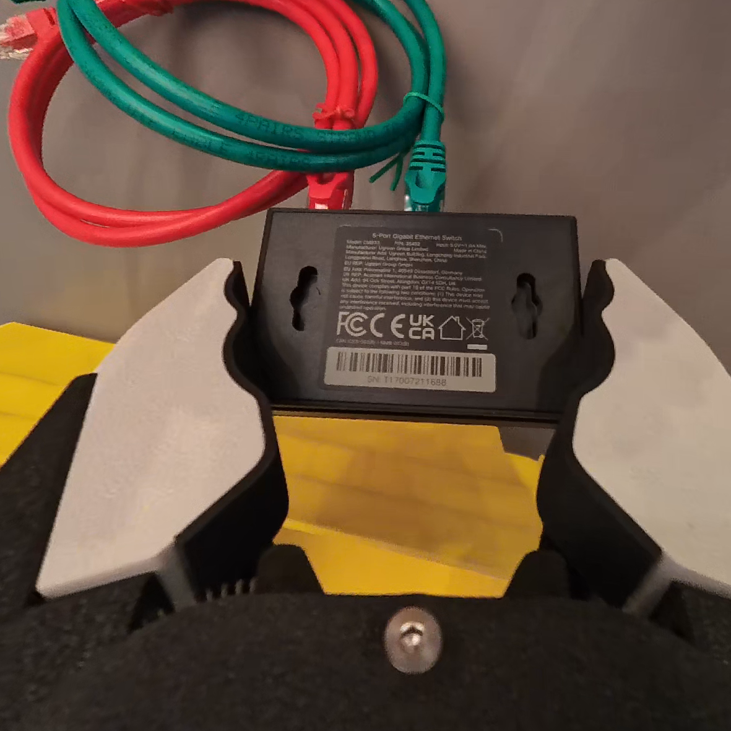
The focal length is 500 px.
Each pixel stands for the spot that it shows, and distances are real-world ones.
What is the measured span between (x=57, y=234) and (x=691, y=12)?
0.300 m

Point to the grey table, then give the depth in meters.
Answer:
[661,17], 0.161 meters

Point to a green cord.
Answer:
(237,56)

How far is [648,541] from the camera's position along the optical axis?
63 mm

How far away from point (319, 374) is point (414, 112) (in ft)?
0.278

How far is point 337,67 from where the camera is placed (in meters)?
0.159

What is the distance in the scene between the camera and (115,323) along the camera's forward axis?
279mm

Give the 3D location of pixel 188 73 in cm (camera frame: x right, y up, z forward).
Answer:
(-7.6, 12.9, 20.8)

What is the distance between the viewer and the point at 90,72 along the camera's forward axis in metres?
0.126

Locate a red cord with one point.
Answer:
(83,203)

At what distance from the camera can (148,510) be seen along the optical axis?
72 mm

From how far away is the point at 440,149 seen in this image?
138 mm

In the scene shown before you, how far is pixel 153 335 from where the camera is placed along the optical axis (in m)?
0.100

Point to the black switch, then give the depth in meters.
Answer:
[414,306], 0.122 meters

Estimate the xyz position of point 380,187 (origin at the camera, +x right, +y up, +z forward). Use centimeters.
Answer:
(0.8, 8.3, 21.5)

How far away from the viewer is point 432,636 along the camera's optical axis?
2.17 inches
